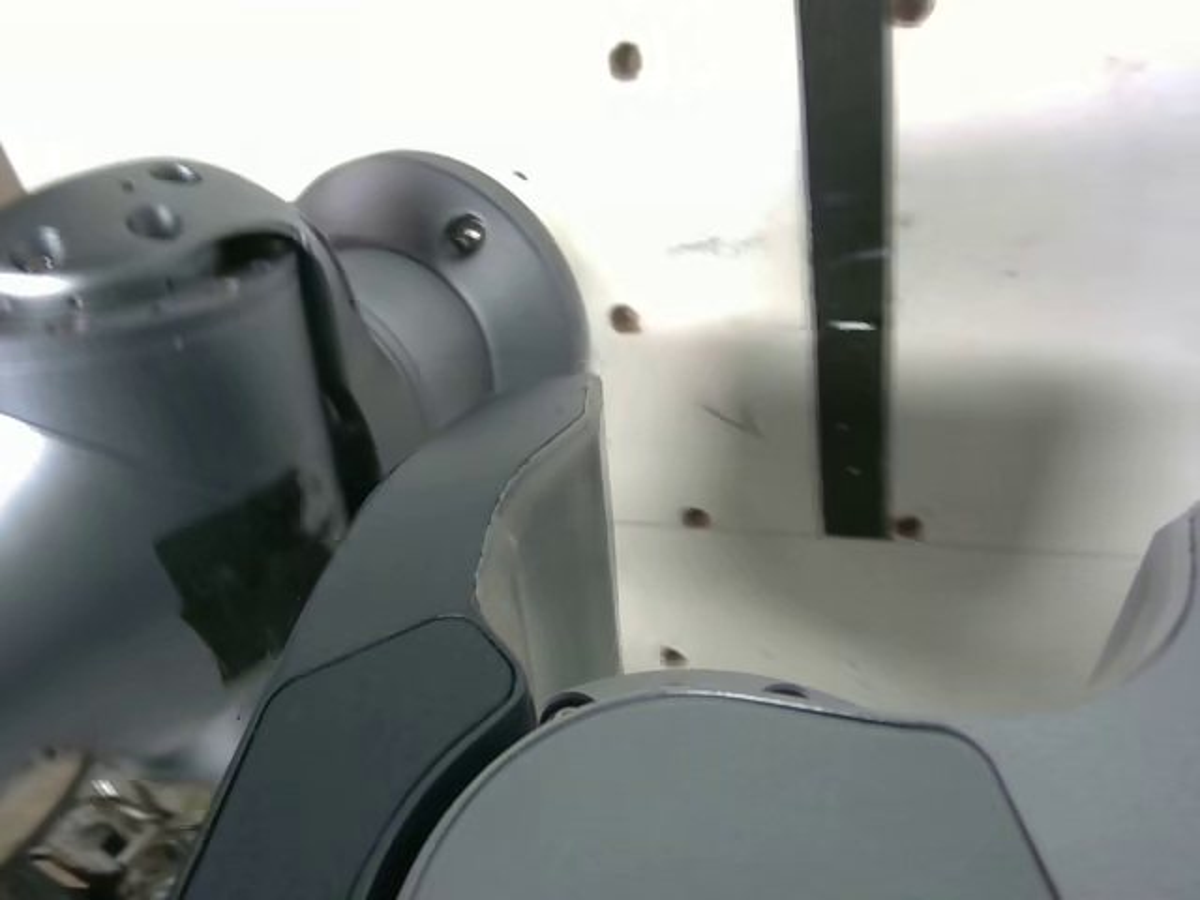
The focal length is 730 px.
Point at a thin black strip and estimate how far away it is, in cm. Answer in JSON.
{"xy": [844, 32], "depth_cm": 15.8}
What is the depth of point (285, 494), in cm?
13.7
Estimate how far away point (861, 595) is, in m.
0.232
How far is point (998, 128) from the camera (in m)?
0.158
